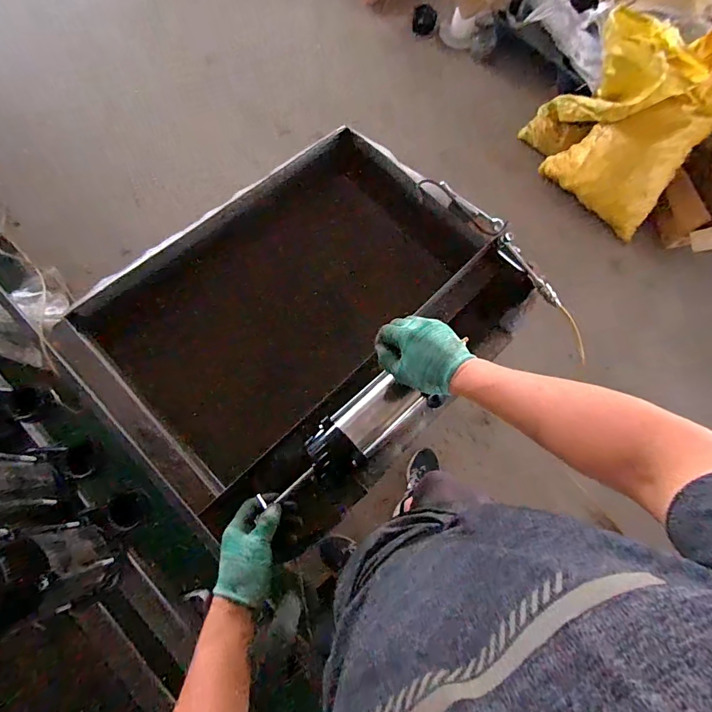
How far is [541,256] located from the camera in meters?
2.043

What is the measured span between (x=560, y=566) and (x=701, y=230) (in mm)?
1946

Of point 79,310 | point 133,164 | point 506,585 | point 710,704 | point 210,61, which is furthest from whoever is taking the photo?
point 210,61

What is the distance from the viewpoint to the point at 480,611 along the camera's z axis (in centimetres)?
29.8

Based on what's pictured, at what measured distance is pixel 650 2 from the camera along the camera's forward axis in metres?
1.560

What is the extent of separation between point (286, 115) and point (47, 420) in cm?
157.6

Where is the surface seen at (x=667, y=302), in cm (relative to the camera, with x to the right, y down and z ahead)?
(136.7, -23.3, 184.2)

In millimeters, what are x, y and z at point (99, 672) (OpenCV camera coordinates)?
(-343, 423, 562)

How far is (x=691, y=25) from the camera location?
5.180ft

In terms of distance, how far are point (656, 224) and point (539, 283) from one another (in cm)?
135.1

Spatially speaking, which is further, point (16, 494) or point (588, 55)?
point (588, 55)

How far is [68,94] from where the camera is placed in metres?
1.836

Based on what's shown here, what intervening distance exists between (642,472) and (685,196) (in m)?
1.792

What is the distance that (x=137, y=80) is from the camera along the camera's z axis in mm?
1859

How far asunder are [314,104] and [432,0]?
32.26 inches

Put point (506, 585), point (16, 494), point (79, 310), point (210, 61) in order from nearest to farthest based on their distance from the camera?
point (506, 585) → point (16, 494) → point (79, 310) → point (210, 61)

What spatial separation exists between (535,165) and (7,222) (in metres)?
2.208

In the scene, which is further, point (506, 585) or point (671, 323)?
point (671, 323)

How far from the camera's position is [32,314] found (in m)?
1.407

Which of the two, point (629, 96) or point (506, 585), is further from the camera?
point (629, 96)

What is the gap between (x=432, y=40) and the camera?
2.099m

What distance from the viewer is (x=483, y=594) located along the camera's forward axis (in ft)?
1.011

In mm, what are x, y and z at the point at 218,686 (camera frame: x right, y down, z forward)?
(-145, 348, 442)
